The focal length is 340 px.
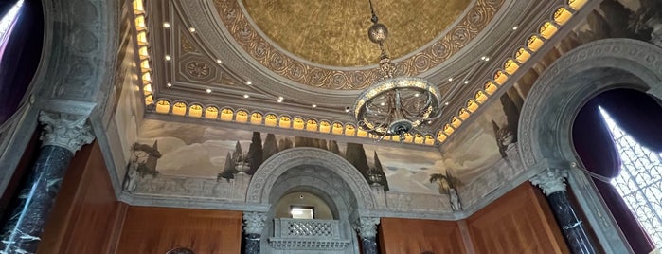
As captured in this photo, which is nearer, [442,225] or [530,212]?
[530,212]

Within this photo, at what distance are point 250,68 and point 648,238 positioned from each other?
9.22 meters

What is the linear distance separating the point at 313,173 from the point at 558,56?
21.9ft

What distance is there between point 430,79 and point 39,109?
8756 mm

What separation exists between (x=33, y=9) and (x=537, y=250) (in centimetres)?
997

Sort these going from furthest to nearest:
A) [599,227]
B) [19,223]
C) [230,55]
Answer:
[230,55] > [599,227] > [19,223]

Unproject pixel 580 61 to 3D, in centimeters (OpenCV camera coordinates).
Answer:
(518, -137, 716)

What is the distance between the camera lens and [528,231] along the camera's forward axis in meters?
7.61

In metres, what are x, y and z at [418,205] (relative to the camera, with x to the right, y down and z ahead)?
(2.40, 2.15, 9.48)

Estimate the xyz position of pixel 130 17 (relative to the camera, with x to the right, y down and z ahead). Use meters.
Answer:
(-3.64, -1.98, 6.23)

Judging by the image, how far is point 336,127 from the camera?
34.1ft

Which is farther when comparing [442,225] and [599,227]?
[442,225]

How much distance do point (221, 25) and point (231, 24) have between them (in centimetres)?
35

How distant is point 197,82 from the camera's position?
897 cm

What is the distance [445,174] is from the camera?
1050 centimetres

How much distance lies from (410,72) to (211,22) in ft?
18.6

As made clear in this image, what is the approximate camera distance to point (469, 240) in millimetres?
9180

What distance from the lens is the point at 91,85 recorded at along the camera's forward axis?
17.6 feet

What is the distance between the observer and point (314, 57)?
32.9 ft

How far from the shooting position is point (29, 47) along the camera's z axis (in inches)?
191

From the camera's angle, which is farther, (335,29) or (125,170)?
(335,29)

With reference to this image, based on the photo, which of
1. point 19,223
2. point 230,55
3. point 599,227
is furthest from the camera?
point 230,55

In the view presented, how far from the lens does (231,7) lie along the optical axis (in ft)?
27.0
